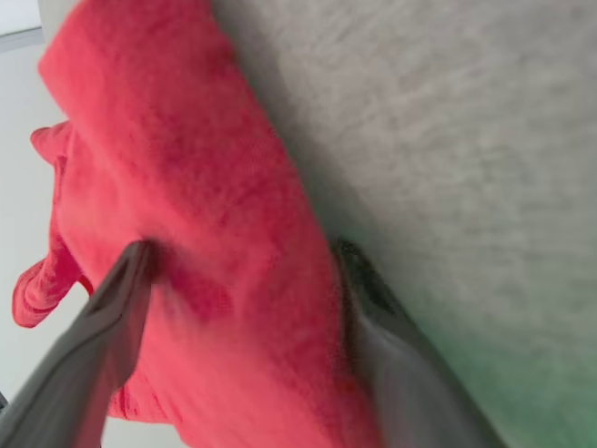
* **point (108, 340) camera distance (centimeters):** 7.6
* **distance from camera to point (389, 54) (centimeters):** 6.9
* **distance point (421, 101) to point (583, 45) (centimeters):** 2.2
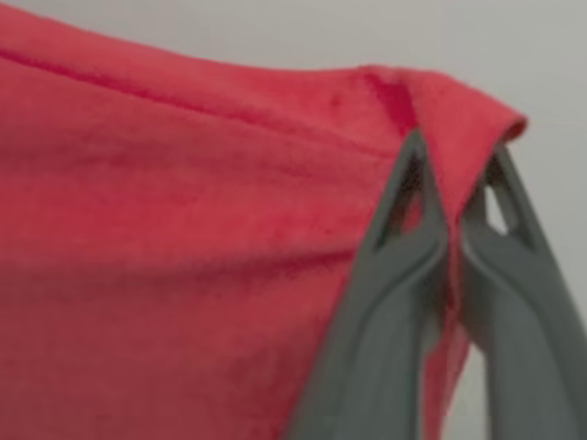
* **point (467, 56) camera distance (centimeters):** 34.2
* **distance from camera to point (562, 167) (centimeters):** 36.5
* **distance point (456, 16) to point (562, 167) (centimeters):** 10.7
